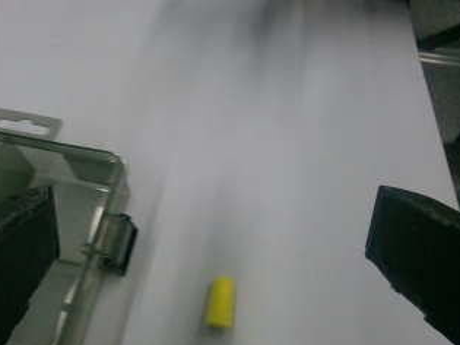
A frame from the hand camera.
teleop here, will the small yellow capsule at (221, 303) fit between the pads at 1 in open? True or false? True.
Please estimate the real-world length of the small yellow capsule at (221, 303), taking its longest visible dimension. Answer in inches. 1.0
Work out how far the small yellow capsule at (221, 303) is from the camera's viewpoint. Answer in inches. 6.2
